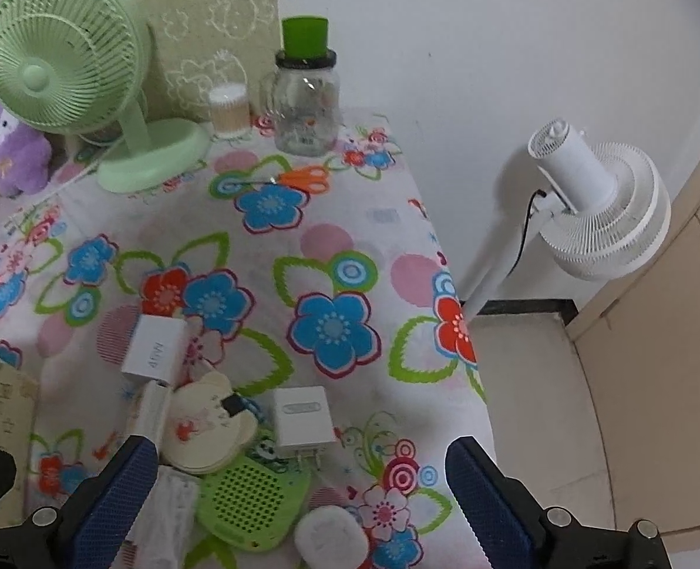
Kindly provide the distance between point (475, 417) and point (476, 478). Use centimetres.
~21 cm
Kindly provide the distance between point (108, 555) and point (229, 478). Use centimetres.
~18 cm
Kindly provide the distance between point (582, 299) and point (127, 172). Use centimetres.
~144 cm
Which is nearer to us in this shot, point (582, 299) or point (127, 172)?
point (127, 172)
